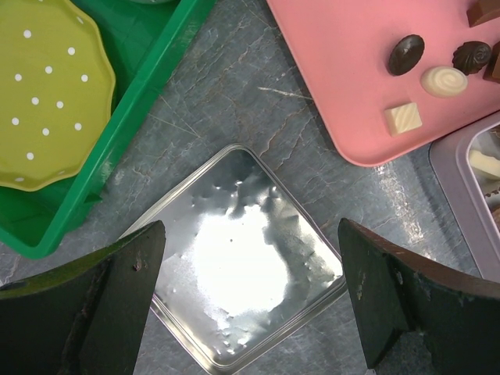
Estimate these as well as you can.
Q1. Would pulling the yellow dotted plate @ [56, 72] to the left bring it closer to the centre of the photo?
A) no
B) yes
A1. A

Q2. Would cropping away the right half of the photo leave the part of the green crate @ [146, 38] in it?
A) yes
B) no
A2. A

